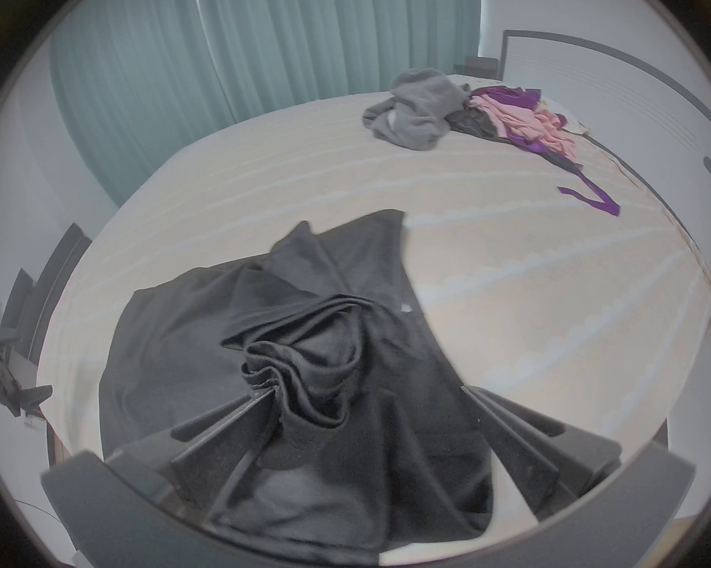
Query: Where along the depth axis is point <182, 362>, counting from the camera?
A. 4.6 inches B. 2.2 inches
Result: A. 4.6 inches
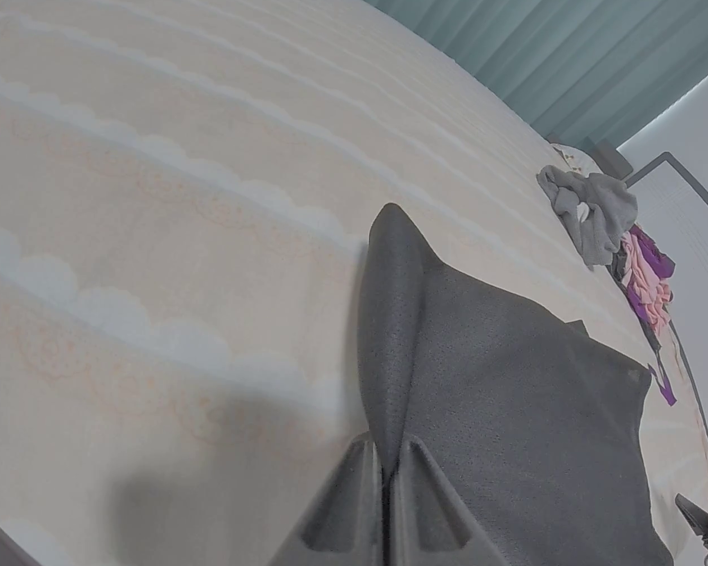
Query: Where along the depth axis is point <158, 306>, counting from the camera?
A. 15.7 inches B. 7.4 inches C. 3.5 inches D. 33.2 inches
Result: C. 3.5 inches
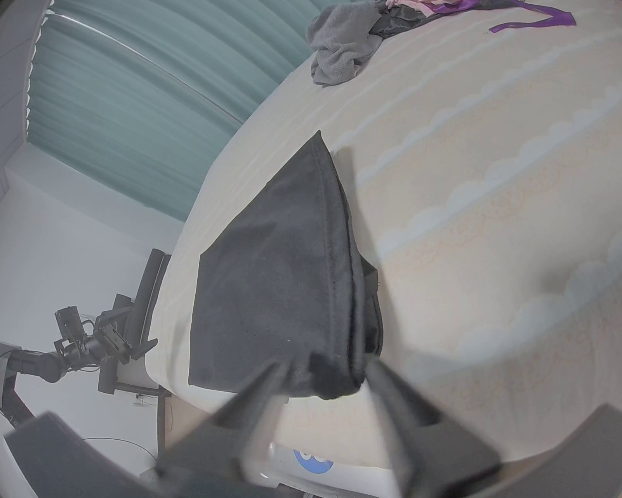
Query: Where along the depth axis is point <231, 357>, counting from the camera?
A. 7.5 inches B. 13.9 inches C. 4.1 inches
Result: A. 7.5 inches
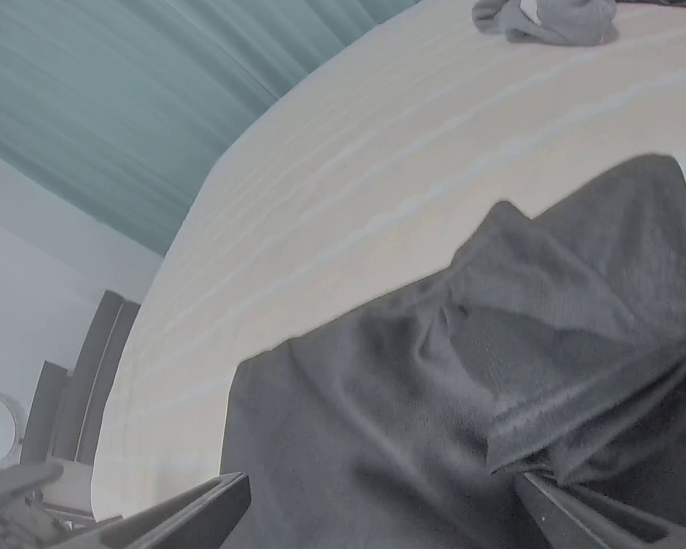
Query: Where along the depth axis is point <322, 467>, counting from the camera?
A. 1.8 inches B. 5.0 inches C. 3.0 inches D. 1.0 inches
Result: B. 5.0 inches
